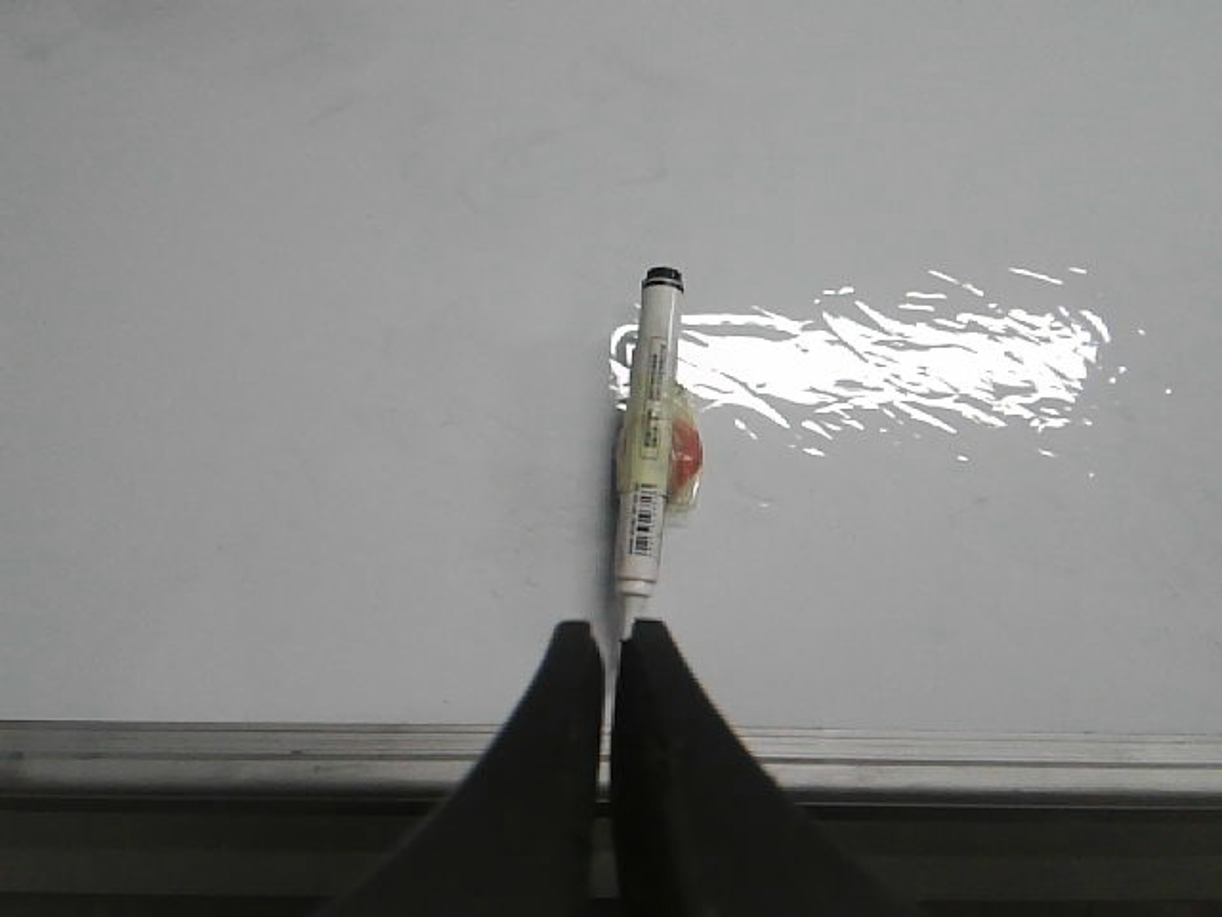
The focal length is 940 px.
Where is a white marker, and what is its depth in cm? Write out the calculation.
Location: (642, 478)
Edge pixels: (618, 441), (670, 445)
Span in pixels = sqrt((670 - 618)**2 + (445 - 441)**2) = 52 px
Real span ~ 1.7 cm
Distance = focal length * real span / span in pixels = 940 * 1.7 / 52 = 30.7 cm
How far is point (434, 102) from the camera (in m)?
0.389
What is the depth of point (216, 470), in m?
0.319
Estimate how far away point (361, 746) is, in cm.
28.5
